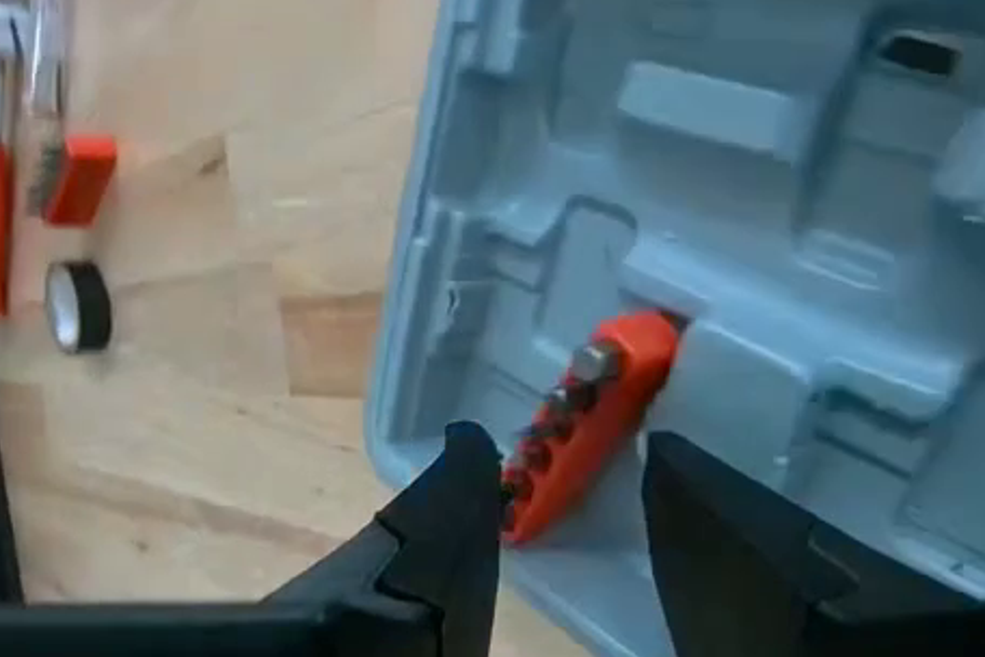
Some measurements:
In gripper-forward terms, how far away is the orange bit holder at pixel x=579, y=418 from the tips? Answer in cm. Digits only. 1.9
